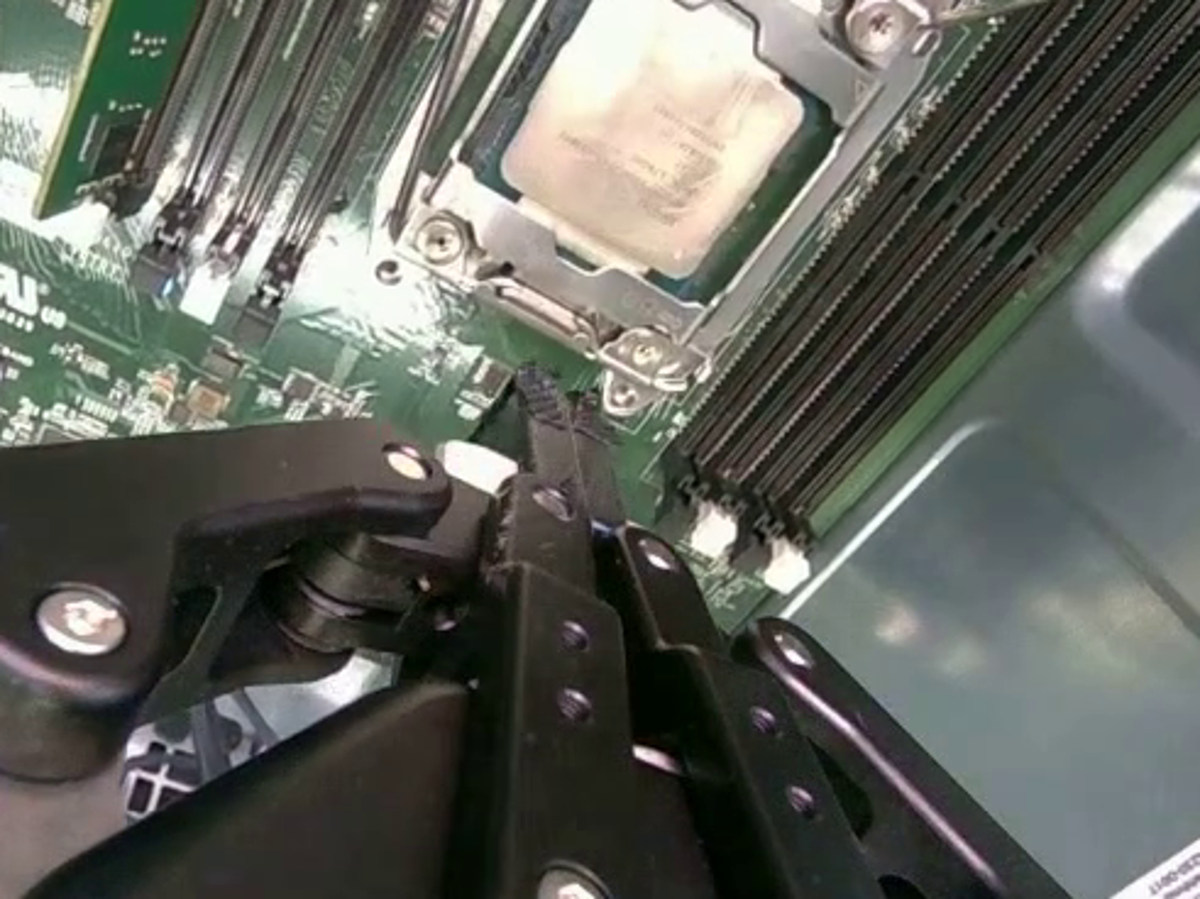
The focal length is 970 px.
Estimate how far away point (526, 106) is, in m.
0.169
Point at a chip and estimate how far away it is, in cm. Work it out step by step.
Position in the image: (656, 130)
Endpoints: (577, 253), (729, 11)
Apparent span = sqrt((729 - 577)**2 + (253 - 11)**2) = 286 px
True span ~ 4.7 cm
Depth = focal length * true span / apparent span = 970 * 4.7 / 286 = 15.9 cm
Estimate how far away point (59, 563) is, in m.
0.073
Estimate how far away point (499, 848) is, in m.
0.064
